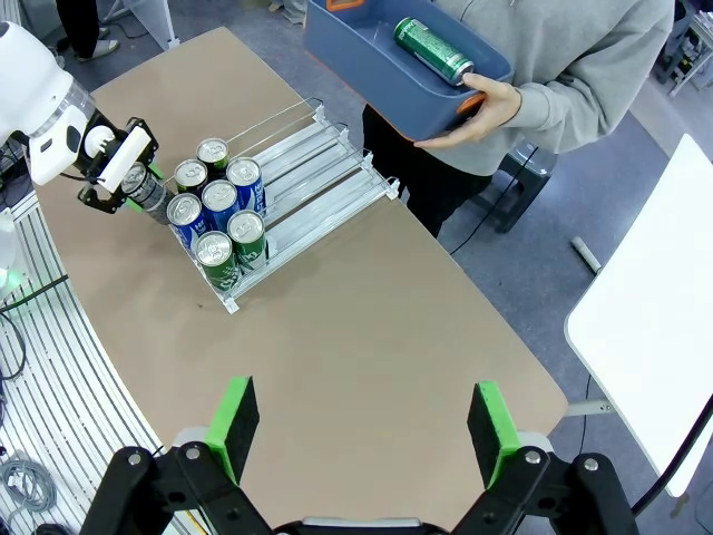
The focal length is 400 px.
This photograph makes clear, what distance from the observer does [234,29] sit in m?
1.985

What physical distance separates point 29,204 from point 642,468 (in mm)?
2708

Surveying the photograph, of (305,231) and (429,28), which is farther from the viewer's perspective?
(305,231)

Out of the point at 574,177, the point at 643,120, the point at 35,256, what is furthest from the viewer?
the point at 643,120

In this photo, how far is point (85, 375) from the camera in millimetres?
674

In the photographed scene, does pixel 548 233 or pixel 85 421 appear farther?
pixel 548 233

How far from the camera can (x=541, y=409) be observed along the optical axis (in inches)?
25.82

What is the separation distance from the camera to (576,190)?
1996 mm

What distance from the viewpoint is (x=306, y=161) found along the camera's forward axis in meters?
0.744

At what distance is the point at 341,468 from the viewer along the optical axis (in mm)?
579

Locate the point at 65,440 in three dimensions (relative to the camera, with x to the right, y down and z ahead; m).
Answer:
(-0.598, 0.335, 0.620)

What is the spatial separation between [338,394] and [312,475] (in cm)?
13.8

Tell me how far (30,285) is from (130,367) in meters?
0.416

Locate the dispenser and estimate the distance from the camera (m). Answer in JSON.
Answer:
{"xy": [318, 167], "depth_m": 0.743}

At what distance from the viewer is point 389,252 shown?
27.95 inches

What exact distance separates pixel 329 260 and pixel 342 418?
0.266 m

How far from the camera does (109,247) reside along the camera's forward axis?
63.6cm

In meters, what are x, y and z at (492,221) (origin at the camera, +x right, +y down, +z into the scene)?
(0.653, -0.269, 1.829)

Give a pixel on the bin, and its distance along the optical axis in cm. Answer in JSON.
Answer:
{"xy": [368, 57], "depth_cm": 49.9}
